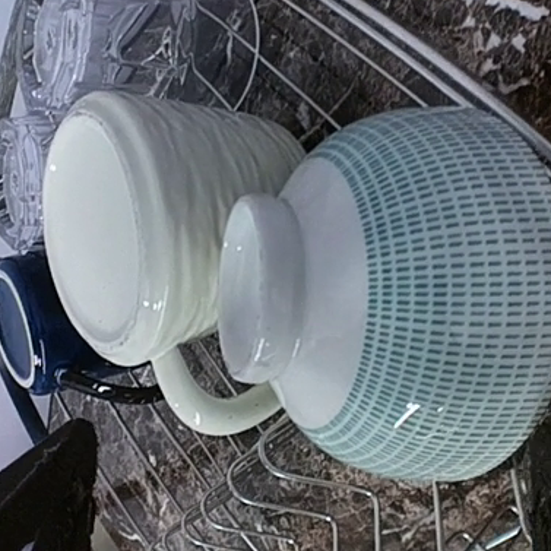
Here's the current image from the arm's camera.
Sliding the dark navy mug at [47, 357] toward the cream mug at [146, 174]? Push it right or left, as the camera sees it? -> Right.
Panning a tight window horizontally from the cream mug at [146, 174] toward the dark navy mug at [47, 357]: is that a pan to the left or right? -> Left.
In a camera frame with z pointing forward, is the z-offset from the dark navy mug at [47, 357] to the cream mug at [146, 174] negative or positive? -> Negative.
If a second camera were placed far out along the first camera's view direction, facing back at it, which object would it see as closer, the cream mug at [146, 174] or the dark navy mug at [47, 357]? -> The dark navy mug.
